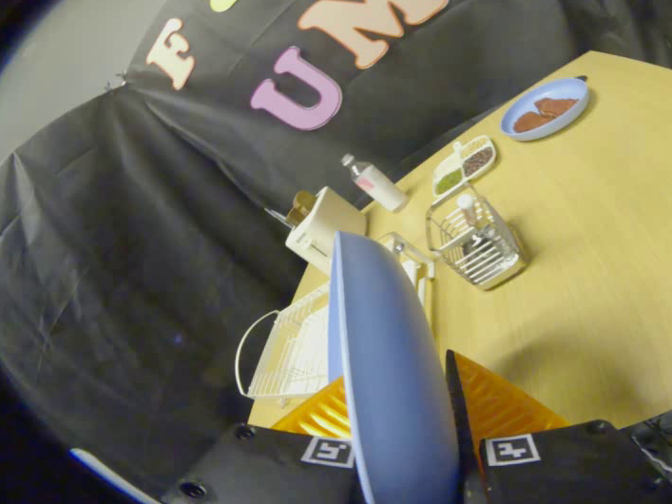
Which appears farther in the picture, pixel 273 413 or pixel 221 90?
pixel 221 90

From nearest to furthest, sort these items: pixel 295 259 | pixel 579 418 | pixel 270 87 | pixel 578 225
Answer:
pixel 579 418 → pixel 578 225 → pixel 270 87 → pixel 295 259

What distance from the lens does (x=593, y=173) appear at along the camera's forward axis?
0.302 meters

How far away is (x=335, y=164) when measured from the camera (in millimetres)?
1057

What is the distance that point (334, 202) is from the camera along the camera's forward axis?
2.607 feet

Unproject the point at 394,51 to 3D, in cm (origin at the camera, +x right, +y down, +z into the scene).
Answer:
(12.1, -65.0, 70.4)

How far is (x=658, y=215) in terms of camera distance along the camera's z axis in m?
0.190

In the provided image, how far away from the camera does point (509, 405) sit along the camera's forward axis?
8.4 centimetres

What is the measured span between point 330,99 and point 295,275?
69.0cm

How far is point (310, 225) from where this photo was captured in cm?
71.2

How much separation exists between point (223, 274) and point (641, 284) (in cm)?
103.6

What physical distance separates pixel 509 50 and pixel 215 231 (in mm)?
1101

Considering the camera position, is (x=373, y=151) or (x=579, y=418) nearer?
(x=579, y=418)

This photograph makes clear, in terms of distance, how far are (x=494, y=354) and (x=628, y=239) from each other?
208 mm

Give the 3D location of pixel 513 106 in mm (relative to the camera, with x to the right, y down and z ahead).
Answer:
(366, -368, 526)

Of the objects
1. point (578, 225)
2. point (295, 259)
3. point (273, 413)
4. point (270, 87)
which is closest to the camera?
point (578, 225)

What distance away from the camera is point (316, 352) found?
0.628 m

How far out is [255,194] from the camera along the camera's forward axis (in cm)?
113.8

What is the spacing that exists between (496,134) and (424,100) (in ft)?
1.086

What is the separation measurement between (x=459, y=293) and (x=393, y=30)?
813 millimetres

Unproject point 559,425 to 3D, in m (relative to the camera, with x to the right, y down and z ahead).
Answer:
(0.064, 0.067, 0.065)

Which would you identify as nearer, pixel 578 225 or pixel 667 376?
pixel 667 376

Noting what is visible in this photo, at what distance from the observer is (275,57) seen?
2.617 ft
